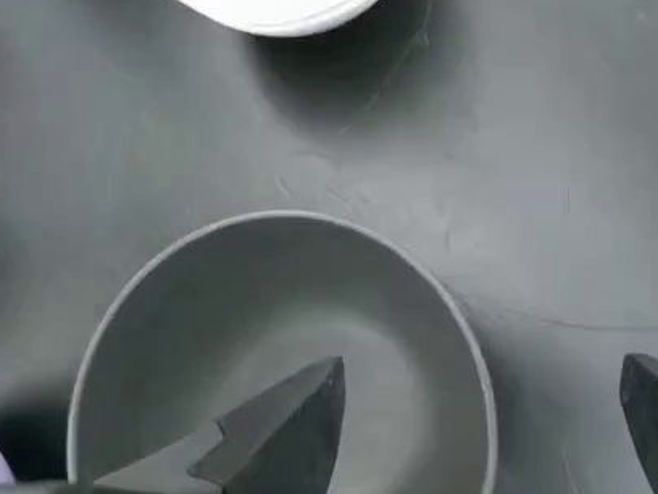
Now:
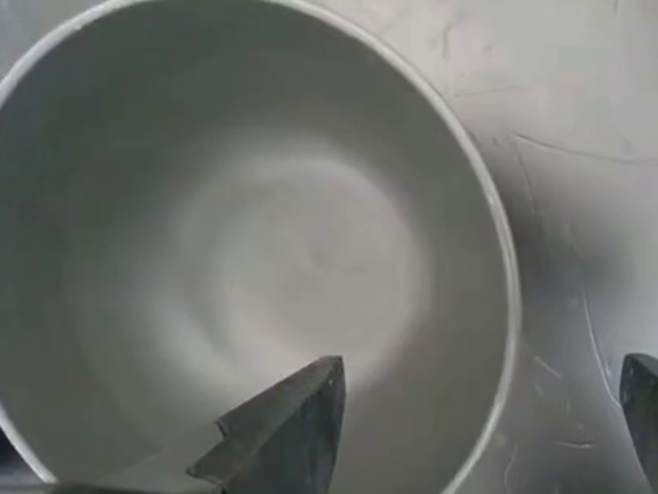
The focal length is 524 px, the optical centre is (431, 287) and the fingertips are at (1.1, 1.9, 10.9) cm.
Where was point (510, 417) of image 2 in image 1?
out of view
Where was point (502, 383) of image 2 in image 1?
[485, 492]
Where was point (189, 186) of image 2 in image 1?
[245, 344]
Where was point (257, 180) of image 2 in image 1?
[296, 340]
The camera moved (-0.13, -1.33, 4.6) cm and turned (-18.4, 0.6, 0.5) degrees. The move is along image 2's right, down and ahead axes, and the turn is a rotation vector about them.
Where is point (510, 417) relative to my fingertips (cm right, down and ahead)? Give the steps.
In image 1: out of view, so can't triangulate
Depth ≈ 19.8 cm
Right of the camera = (x − centre x) × depth ÷ focal length = (510 − 431) × 19.8 ÷ 524 = 3.0 cm
Down from the camera = (y − centre y) × depth ÷ focal length = (417 − 287) × 19.8 ÷ 524 = 4.9 cm
From the fingertips = (right, down, depth) − fingertips = (3.0, 4.9, 19.8) − (1.1, 1.9, 10.9) = (1.9, 3.0, 8.9) cm
Would closing now pinch that exact spot? no
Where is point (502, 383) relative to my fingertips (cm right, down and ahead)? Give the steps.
In image 1: (485, 492)
Lens distortion: small
Corrected for the turn = (485, 492) rotated by (18.4, -0.6, -0.5) degrees = (477, 314)
Shift in y = 314 − 383 = -69 px
Pixels from centre = 314 − 287 = 27 px
Depth = (focal length × move down − pixels from centre × move ahead) ÷ shift = (524 × (-1.33) − 27 × 4.6) ÷ (-69) = (-696.92 − 124.2) ÷ (-69) = -821.12 ÷ (-69) = 11.9 cm
Right of the camera = (x − centre x) × depth ÷ focal length = (502 − 431) × 11.9 ÷ 524 = 1.6 cm
Down from the camera = (y − centre y) × depth ÷ focal length = (383 − 287) × 11.9 ÷ 524 = 2.2 cm
From the fingertips = (right, down, depth) − fingertips = (1.6, 2.2, 11.9) − (1.1, 1.9, 10.9) = (0.5, 0.3, 1.0) cm
Would closing now pinch that exact spot? maybe
